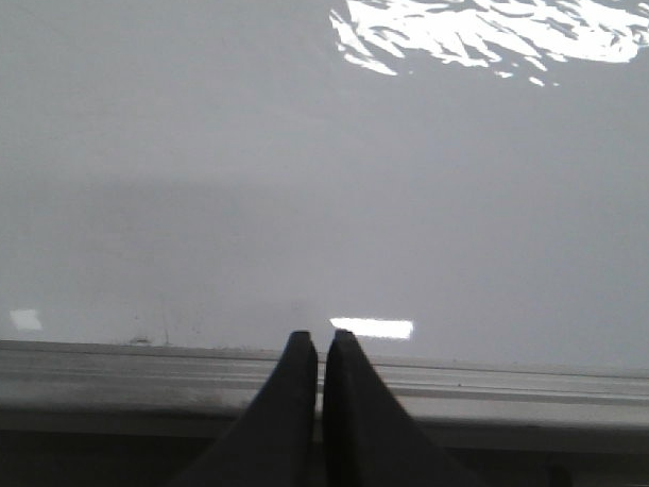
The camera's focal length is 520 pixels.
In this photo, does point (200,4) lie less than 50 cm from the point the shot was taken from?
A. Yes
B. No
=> A. Yes
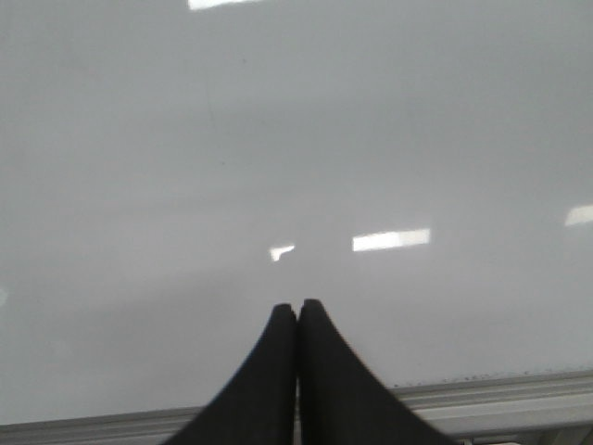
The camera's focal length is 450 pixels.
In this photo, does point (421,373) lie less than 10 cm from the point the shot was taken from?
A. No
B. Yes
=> A. No
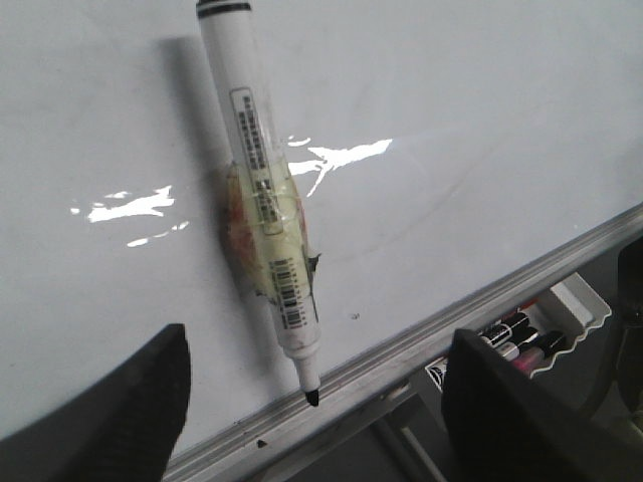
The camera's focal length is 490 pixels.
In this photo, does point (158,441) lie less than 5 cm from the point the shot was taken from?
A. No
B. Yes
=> A. No
